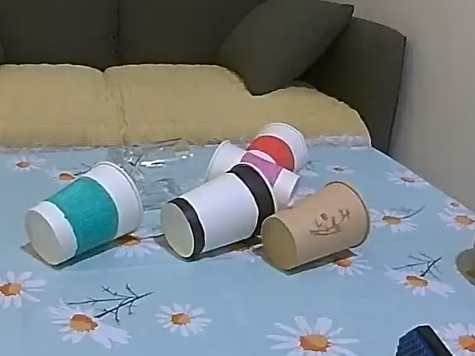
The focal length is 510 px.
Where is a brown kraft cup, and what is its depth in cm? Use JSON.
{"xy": [315, 226], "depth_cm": 44.8}
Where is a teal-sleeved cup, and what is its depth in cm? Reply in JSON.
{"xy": [84, 223], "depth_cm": 43.5}
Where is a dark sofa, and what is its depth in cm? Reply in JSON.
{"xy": [111, 36], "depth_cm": 147.9}
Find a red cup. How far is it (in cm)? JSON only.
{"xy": [274, 149], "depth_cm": 61.0}
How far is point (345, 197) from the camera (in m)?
0.470
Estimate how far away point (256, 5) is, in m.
1.471
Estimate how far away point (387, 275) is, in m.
0.463
